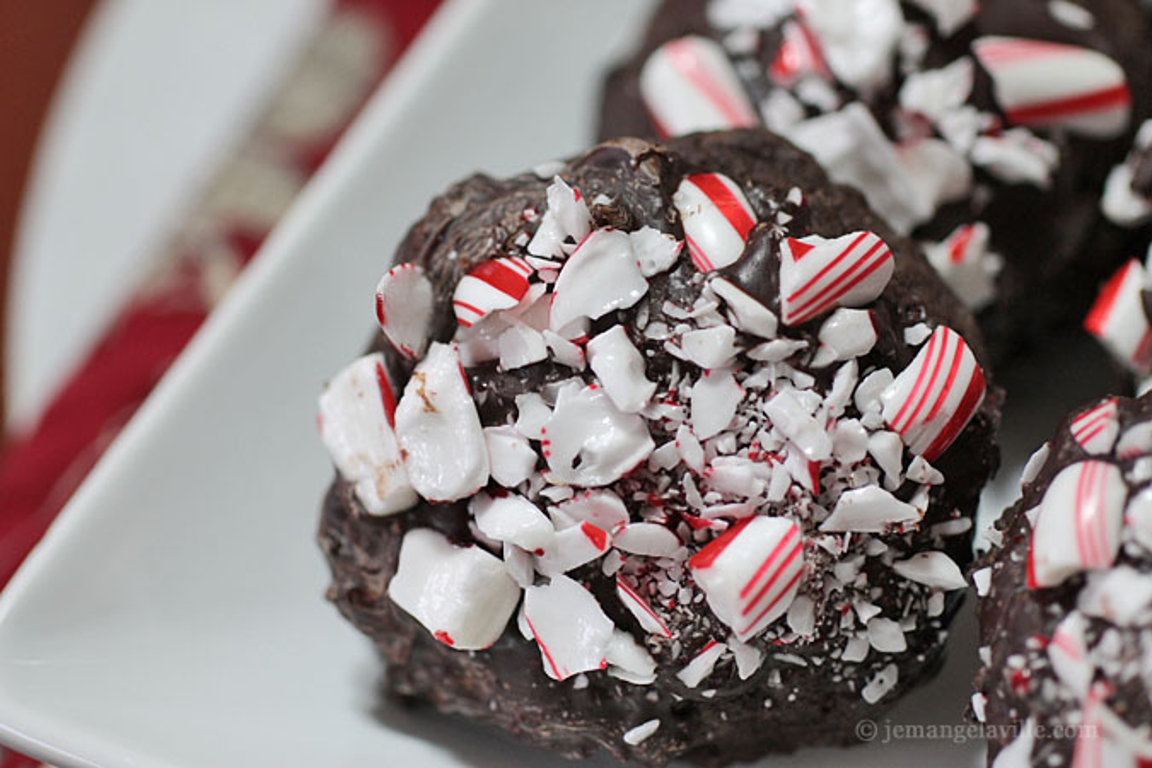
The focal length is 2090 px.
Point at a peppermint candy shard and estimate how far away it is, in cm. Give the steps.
Location: (366, 436)
Edges: (349, 366), (386, 514)
Apparent size = √((386 - 349)² + (514 - 366)²) = 153 px
Physical size ≈ 1.3 cm
Distance = focal length × physical size / apparent size = 2090 × 1.3 / 153 = 17.8 cm
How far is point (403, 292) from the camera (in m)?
0.17
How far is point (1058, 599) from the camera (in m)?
0.16
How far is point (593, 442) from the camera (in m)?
0.17
